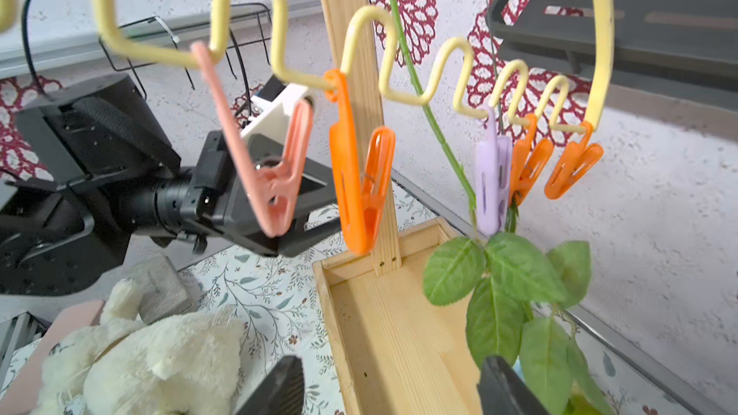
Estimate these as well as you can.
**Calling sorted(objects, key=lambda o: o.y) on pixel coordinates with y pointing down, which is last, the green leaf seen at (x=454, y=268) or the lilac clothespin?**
The green leaf.

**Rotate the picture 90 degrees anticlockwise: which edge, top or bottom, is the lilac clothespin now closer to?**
Top.

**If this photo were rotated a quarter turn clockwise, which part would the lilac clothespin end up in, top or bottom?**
Bottom.

